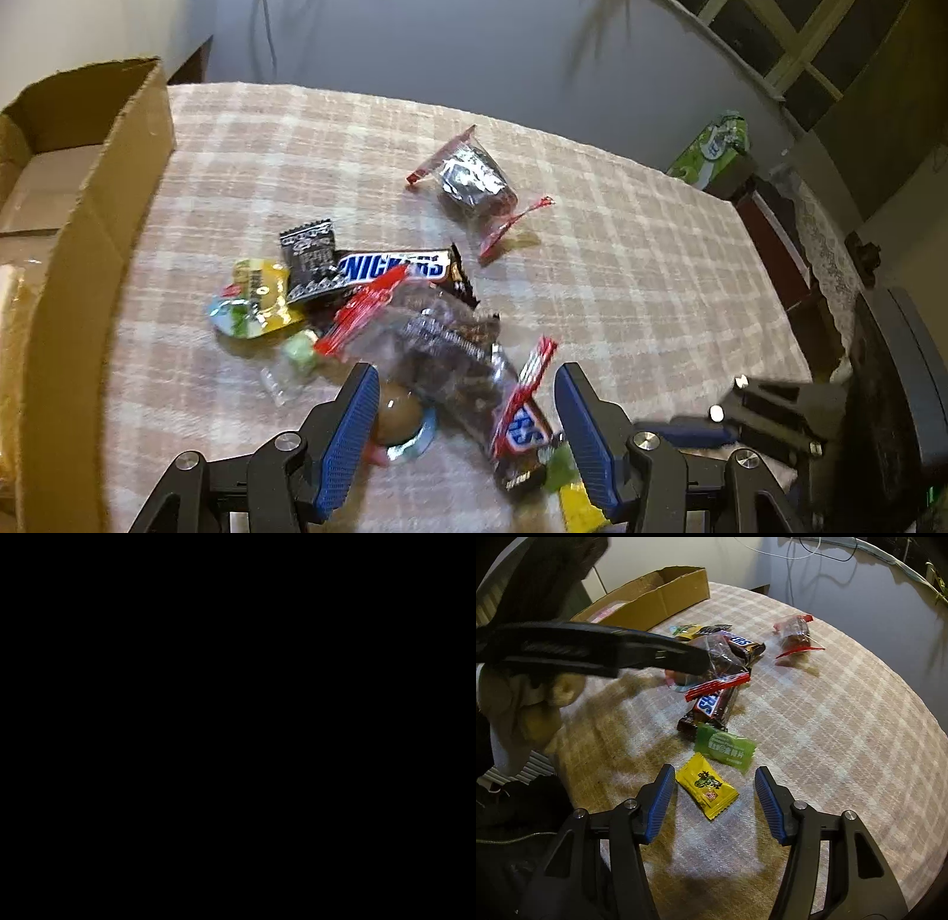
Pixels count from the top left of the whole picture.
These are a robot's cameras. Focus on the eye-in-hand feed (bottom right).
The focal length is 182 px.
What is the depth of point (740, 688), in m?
0.17
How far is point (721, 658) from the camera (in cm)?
14.9
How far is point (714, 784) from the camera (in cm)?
12.2
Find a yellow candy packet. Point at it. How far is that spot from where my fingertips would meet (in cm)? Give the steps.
Where the fingertips would meet: at (714, 773), depth ≈ 12.9 cm
Yellow candy packet: at (706, 786), depth ≈ 12.2 cm
Forward = object depth - fingertip depth = 12.2 - 12.9 = -0.7 cm
Right of the fingertips ≈ -0.5 cm
Down from the fingertips ≈ 0.7 cm
Straight-line distance = sqrt(forward^2 + right^2 + down^2) = sqrt((-0.7)^2 + (-0.5)^2 + 0.7^2) = 1.1 cm
